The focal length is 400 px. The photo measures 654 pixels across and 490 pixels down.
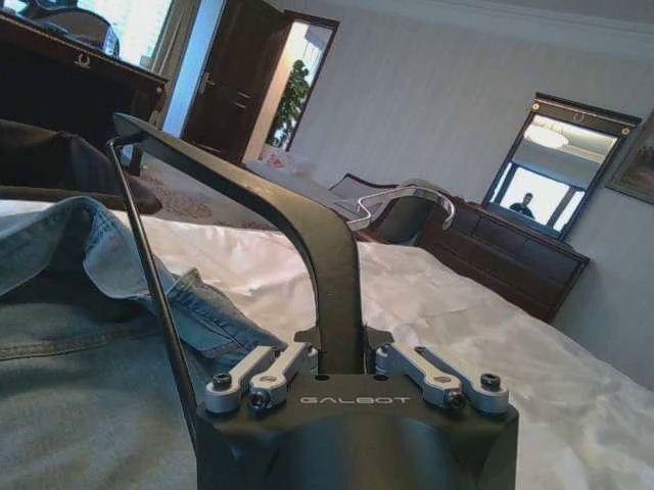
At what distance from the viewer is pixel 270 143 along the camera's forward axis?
5.650 m

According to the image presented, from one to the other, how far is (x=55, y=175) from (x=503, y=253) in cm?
273.2

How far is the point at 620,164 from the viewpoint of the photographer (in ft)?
9.373

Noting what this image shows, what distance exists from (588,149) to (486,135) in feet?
2.522

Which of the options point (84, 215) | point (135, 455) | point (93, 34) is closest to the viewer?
point (135, 455)

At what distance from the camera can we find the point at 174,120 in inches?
187.31

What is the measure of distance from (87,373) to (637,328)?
11.281ft

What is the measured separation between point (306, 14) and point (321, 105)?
1162mm

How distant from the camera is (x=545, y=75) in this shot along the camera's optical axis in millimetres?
3168

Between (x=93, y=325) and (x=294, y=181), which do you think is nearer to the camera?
(x=93, y=325)

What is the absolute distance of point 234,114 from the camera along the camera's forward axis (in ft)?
16.415

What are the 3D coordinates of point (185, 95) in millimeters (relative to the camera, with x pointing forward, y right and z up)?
(4642, -1593, 1777)

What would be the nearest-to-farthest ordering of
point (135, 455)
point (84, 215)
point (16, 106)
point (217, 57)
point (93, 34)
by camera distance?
1. point (135, 455)
2. point (84, 215)
3. point (16, 106)
4. point (93, 34)
5. point (217, 57)

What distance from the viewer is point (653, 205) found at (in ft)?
9.021

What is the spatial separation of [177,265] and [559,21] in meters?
3.708

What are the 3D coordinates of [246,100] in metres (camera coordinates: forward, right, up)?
(5.015, -0.946, 1.851)

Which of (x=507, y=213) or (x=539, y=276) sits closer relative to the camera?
(x=539, y=276)

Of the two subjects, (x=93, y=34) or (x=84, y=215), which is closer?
(x=84, y=215)

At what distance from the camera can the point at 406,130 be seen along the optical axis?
12.680 feet

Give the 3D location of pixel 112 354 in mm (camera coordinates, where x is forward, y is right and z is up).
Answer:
(430, -226, -116)

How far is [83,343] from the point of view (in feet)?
1.362

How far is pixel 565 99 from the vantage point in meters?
3.051

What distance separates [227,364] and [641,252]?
3299 mm
